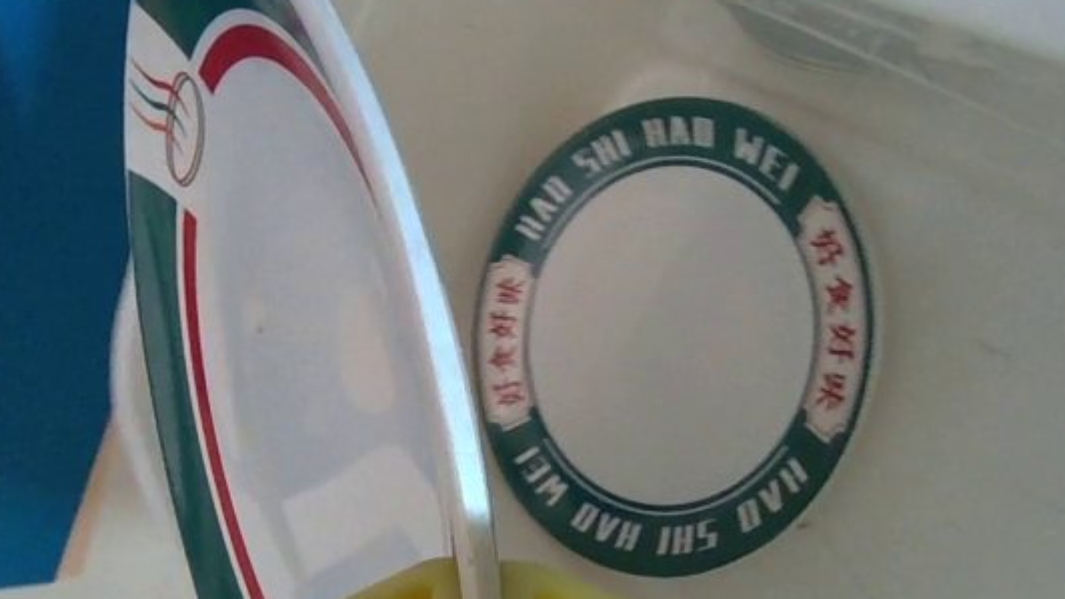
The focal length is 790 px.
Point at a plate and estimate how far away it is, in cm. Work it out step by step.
Location: (675, 317)
Edges: (674, 99), (674, 575)
Size in pixels = 575 - 99 = 476 px
Actual size ≈ 18.4 cm
Depth = focal length × actual size / size in pixels = 790 × 18.4 / 476 = 30.5 cm
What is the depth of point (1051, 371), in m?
0.226
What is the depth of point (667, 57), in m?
0.335
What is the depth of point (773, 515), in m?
0.275
